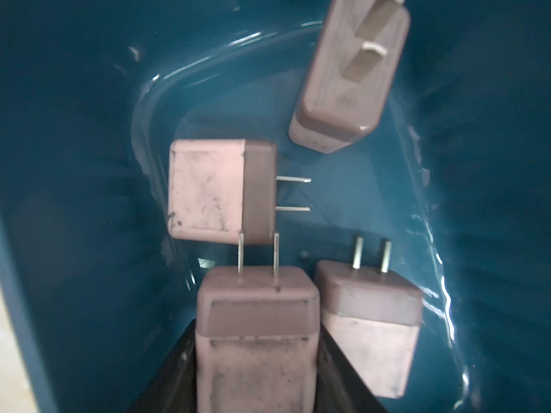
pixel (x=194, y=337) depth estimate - 80 mm
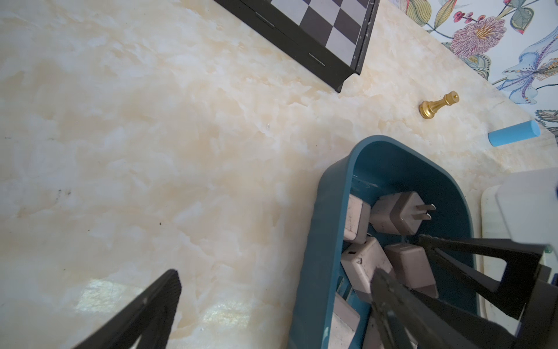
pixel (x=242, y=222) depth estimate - 180 mm
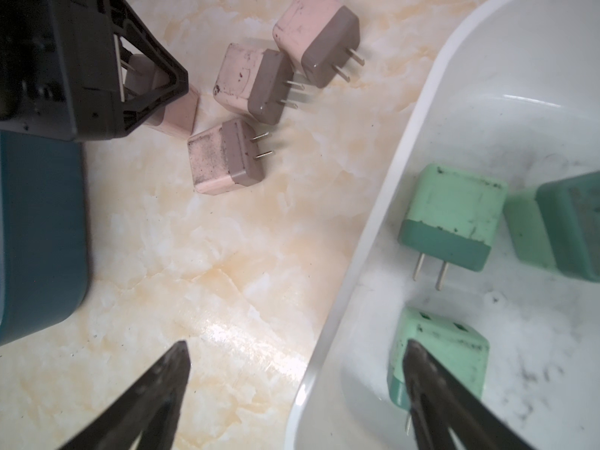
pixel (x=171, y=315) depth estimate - 209 mm
